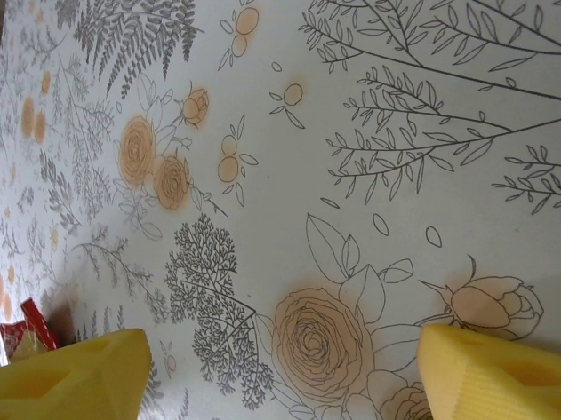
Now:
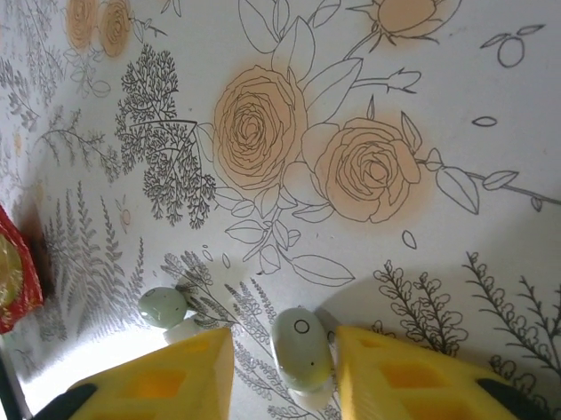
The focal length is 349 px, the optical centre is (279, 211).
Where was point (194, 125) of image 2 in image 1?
[252, 312]
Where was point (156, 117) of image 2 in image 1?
[210, 286]
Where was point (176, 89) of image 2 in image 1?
[234, 270]
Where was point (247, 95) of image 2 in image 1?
[311, 311]
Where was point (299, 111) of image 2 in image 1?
[366, 350]
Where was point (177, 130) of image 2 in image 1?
[233, 309]
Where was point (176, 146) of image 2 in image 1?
[232, 322]
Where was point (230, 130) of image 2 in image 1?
[292, 335]
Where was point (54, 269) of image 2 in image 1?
hidden
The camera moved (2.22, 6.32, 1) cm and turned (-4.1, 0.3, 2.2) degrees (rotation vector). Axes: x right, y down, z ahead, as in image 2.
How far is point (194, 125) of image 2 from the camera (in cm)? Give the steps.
Match in image 1: (252, 312)
Lens distortion: small
Without the rotation = (252, 312) rotated by (4.1, -0.3, -2.2) degrees = (254, 286)
Parallax in y = 286 - 125 = 161 px
Pixels from centre = 286 - 211 = 75 px
Depth = (focal length · move down - pixels from centre · move ahead) / parallax = (349 · 6.32 - 75 · 1) / 161 = (2205.68 - 75) / 161 = 2130.68 / 161 = 13.2 cm
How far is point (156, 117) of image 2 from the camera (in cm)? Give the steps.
Match in image 1: (210, 286)
Lens distortion: small
Without the rotation = (210, 286) rotated by (4.1, -0.3, -2.2) degrees = (211, 263)
Parallax in y = 263 - 117 = 146 px
Pixels from centre = 263 - 211 = 52 px
Depth = (focal length · move down - pixels from centre · move ahead) / parallax = (349 · 6.32 - 52 · 1) / 146 = (2205.68 - 52) / 146 = 2153.68 / 146 = 14.8 cm
